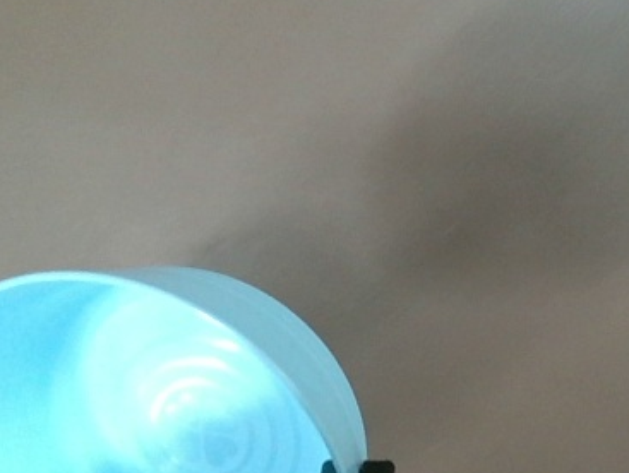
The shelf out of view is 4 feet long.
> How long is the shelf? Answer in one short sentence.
The shelf is 4 feet long.
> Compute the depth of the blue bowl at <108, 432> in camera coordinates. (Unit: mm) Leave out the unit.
216
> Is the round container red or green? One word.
Blue
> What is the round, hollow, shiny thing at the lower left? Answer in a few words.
A blue bowl or cup
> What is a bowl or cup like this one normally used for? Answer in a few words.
Holding food or drink
